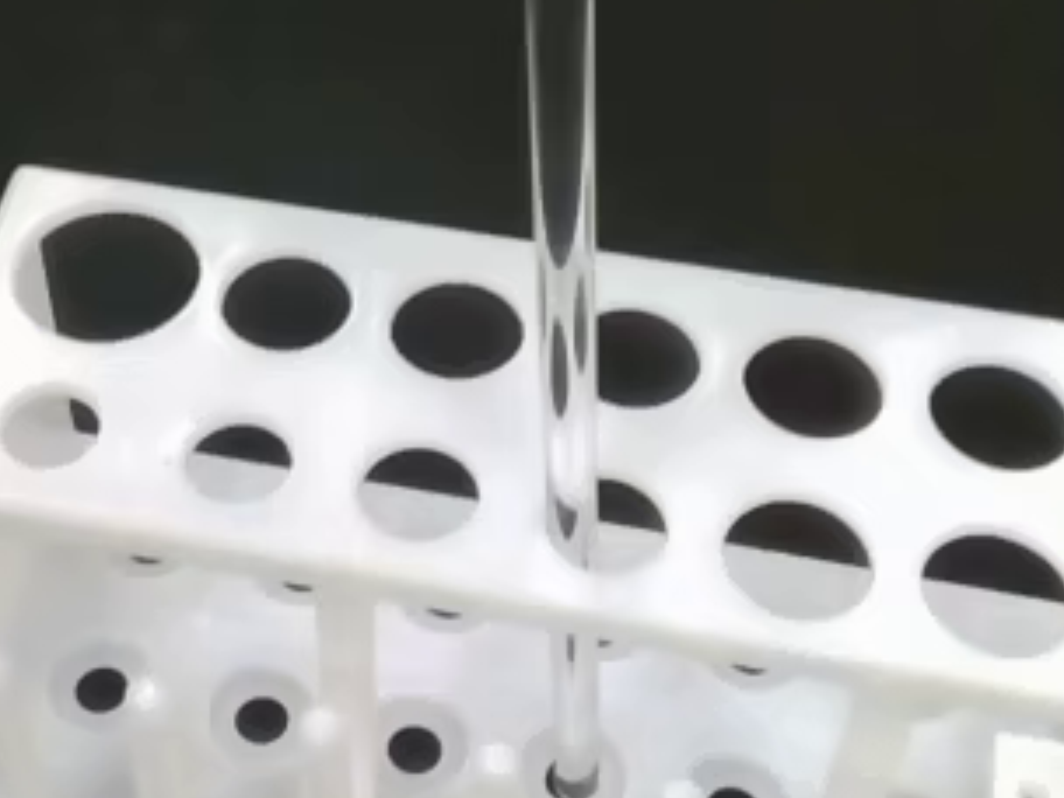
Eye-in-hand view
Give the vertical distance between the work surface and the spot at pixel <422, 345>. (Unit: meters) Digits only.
0.079

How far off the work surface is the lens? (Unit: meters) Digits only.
0.359

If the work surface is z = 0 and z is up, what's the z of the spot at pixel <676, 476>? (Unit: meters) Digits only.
0.088

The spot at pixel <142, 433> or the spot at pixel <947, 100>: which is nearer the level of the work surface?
spot at pixel <947, 100>

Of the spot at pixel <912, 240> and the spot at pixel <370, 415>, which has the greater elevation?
spot at pixel <370, 415>

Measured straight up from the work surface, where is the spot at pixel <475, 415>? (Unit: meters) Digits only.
0.088

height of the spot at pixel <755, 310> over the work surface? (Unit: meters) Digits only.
0.089

